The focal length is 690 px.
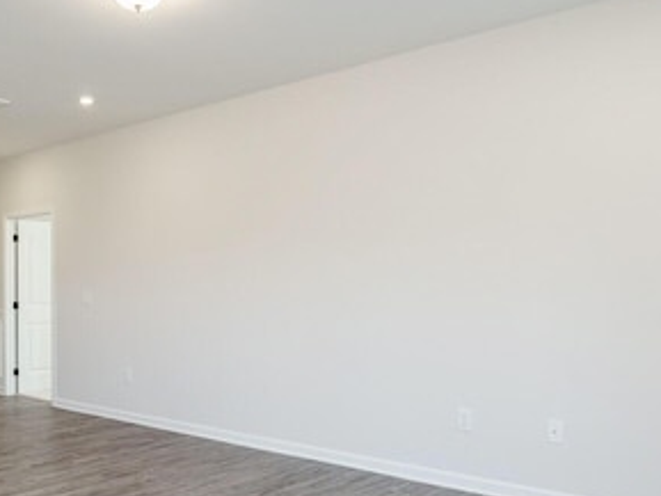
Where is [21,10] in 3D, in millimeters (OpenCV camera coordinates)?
(-1754, -1358, 3691)

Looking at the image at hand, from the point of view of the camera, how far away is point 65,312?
6845 mm

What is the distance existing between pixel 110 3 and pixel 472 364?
308 centimetres

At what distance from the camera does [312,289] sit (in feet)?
17.3

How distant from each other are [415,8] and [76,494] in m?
3.52

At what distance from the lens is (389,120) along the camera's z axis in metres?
4.97

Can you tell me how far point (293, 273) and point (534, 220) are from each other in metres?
1.78

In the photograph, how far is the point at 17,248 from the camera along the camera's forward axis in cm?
750

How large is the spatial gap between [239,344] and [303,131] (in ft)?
5.88

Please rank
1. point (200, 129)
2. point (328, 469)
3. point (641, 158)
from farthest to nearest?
point (200, 129)
point (328, 469)
point (641, 158)

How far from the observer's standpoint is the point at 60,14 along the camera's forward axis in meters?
3.80

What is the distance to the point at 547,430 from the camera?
4.31 meters

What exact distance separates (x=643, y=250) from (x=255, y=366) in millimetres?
2845

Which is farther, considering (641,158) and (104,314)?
(104,314)

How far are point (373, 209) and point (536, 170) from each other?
1088 millimetres

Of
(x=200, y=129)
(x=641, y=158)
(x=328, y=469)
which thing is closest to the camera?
(x=641, y=158)

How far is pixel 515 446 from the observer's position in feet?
14.4

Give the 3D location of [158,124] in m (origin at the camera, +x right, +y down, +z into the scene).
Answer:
(-1.61, -1.15, 6.24)

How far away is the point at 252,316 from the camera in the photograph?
5583 mm

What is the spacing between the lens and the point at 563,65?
4.37 metres

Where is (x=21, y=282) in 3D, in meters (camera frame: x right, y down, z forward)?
(-3.62, 0.40, 7.51)

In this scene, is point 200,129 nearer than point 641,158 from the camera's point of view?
No

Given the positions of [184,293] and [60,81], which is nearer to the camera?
[60,81]
